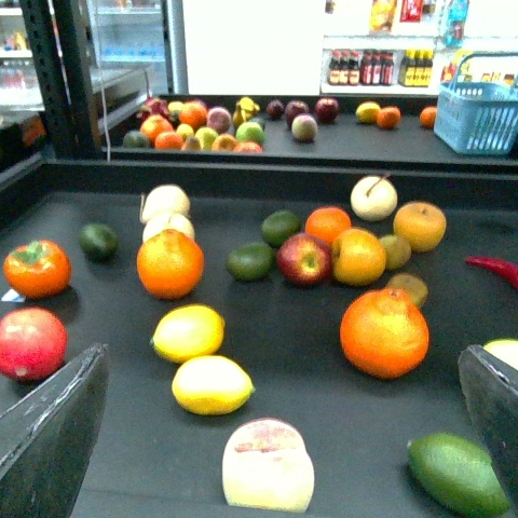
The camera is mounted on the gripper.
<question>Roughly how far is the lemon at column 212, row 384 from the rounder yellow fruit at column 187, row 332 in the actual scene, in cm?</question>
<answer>8.6cm</answer>
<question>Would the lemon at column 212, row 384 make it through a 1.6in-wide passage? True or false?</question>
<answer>false</answer>
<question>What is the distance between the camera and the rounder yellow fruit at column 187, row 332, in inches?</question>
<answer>20.2in</answer>
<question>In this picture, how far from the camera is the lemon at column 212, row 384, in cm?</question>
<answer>44.7cm</answer>
